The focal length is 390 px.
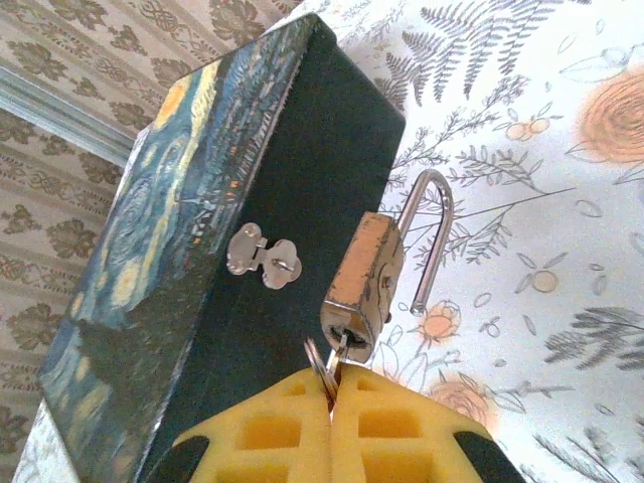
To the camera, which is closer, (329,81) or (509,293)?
(509,293)

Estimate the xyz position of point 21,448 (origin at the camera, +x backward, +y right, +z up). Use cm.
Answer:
(-53.3, -41.5, -28.4)

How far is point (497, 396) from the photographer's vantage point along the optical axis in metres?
0.15

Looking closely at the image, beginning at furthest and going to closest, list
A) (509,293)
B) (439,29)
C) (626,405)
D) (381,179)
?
(439,29)
(381,179)
(509,293)
(626,405)

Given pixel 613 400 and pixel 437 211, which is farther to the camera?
pixel 437 211

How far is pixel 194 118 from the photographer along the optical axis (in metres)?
0.24

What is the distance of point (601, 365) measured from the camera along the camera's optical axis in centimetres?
13.6

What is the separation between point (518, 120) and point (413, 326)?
11.4 cm

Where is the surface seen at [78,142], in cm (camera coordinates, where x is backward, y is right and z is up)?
(-65.7, -41.5, 16.7)

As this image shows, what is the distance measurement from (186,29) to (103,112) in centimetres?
25.7

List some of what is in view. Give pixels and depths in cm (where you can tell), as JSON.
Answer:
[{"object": "shackle", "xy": [428, 236]}, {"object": "Starry Night tin box", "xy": [202, 253], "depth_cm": 17.5}, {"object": "key", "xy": [334, 354]}, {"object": "brass padlock", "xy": [364, 273], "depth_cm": 8.2}]

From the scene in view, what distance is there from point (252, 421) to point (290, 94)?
148mm

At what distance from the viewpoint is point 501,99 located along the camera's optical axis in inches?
8.04

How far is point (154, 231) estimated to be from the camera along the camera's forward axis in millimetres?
221

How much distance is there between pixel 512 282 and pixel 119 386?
0.603 feet

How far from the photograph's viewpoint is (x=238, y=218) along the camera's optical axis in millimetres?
167

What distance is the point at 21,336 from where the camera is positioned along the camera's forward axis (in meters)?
0.56

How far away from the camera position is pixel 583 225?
0.16m
